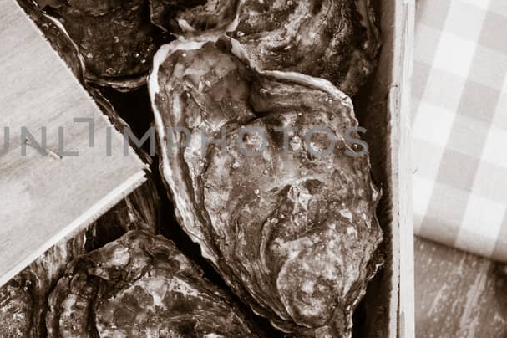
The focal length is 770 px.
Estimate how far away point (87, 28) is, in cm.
25.0
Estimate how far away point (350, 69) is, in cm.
24.6
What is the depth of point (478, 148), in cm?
29.5
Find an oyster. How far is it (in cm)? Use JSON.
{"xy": [270, 183], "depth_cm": 23.6}
